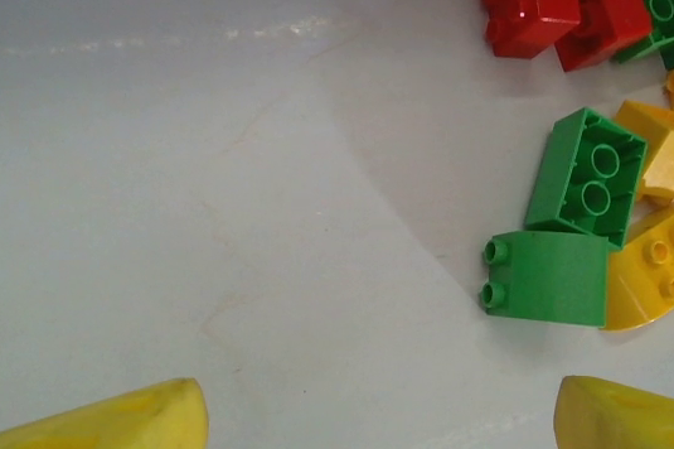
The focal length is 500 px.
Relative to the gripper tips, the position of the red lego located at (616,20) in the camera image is higher.
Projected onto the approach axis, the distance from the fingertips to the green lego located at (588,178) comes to 111mm.
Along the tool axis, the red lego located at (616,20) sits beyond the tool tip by 133mm.
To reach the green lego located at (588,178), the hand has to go right.
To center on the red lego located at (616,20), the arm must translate right.
